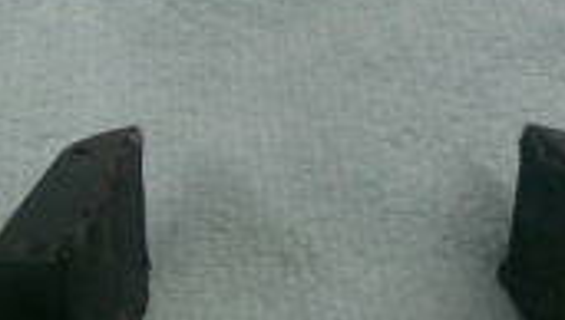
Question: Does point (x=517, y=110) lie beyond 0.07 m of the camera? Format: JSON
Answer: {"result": true}

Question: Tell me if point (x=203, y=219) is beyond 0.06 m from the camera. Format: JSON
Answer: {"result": true}

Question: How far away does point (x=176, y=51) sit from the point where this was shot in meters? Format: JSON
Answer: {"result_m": 0.116}

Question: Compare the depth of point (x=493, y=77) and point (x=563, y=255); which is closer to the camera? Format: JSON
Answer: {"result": "point (x=563, y=255)"}

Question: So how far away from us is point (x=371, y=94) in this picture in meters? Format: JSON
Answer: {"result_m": 0.107}

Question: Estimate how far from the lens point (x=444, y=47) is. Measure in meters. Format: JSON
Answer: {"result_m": 0.111}

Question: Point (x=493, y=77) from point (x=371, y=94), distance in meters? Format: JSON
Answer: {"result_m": 0.018}

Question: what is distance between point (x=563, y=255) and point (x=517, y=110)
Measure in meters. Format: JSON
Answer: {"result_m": 0.029}

